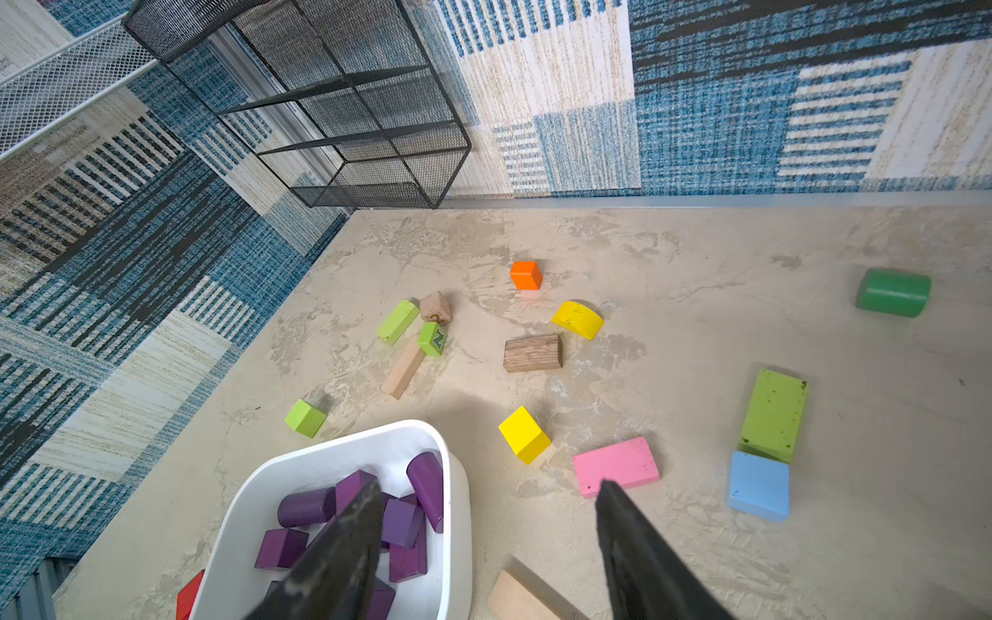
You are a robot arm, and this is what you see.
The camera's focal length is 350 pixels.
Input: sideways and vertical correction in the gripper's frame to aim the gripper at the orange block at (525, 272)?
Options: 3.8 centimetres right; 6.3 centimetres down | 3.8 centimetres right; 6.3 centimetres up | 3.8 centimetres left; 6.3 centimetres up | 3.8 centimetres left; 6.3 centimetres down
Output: 3.8 centimetres right; 6.3 centimetres down
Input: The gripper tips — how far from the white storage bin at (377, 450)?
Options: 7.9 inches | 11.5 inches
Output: 11.5 inches
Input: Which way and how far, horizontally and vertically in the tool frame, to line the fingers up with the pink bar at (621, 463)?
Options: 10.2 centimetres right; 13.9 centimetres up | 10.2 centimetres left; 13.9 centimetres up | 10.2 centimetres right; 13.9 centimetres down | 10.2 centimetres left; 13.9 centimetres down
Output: 10.2 centimetres right; 13.9 centimetres down
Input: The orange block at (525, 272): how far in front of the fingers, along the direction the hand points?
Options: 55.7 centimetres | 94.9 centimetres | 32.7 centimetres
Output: 32.7 centimetres
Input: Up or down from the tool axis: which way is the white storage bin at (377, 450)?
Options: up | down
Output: down
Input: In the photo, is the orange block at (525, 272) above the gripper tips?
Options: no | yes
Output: yes
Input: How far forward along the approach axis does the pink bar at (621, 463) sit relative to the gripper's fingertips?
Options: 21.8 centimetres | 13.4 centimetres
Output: 13.4 centimetres
